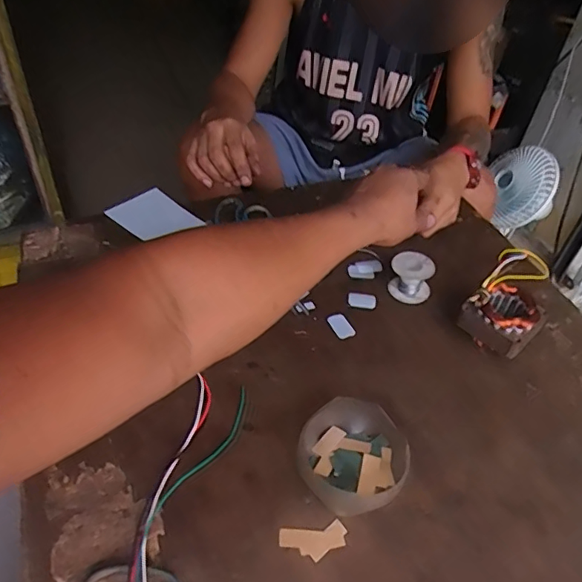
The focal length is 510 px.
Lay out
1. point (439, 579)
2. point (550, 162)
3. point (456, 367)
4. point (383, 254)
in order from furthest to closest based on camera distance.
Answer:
point (550, 162), point (383, 254), point (456, 367), point (439, 579)

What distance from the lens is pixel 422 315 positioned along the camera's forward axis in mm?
616

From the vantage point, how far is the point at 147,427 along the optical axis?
0.479 metres

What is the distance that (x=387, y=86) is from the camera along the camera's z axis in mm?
939

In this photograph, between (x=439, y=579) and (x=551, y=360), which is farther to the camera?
(x=551, y=360)

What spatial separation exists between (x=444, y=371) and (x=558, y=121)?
1.167 metres

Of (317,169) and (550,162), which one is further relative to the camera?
(550,162)

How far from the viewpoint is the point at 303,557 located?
408mm

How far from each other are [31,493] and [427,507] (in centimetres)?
33.8

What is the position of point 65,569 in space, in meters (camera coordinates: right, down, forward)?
(-0.173, 0.214, 0.391)

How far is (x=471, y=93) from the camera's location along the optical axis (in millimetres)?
880

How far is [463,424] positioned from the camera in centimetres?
51.1

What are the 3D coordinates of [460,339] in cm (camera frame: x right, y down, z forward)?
(19.8, 5.7, 59.4)

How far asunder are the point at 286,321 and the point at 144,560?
0.908 feet

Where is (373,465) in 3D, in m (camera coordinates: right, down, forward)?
(0.072, 0.152, 0.444)

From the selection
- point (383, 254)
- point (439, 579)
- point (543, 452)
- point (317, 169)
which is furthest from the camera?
point (317, 169)

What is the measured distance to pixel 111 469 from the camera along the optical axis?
0.449 meters

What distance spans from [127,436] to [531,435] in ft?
1.300

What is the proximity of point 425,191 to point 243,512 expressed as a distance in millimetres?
414

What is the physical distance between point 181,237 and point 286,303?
0.354 ft

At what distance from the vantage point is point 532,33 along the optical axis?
135.8 centimetres

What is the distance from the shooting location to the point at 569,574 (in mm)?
423

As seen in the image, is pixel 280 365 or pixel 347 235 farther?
pixel 280 365
